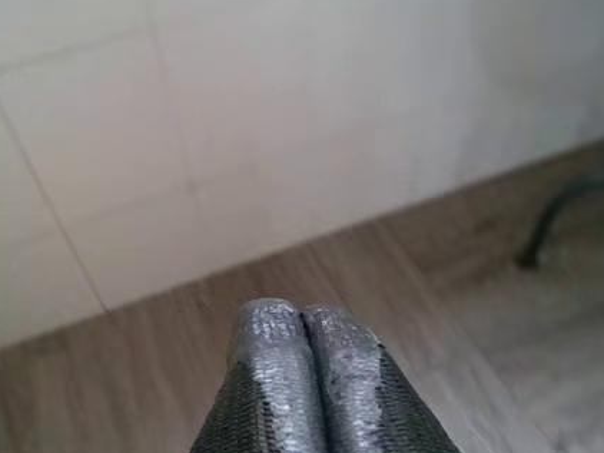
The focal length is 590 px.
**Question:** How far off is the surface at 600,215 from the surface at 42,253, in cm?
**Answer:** 91.4 centimetres.

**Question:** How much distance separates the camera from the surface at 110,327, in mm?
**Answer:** 908 millimetres.

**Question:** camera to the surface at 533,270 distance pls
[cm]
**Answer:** 96.5 centimetres.

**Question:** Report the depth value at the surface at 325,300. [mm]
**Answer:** 932 millimetres.

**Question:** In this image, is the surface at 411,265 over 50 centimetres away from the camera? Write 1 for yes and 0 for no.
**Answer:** 1

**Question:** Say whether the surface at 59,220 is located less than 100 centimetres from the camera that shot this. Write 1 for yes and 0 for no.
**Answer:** 1

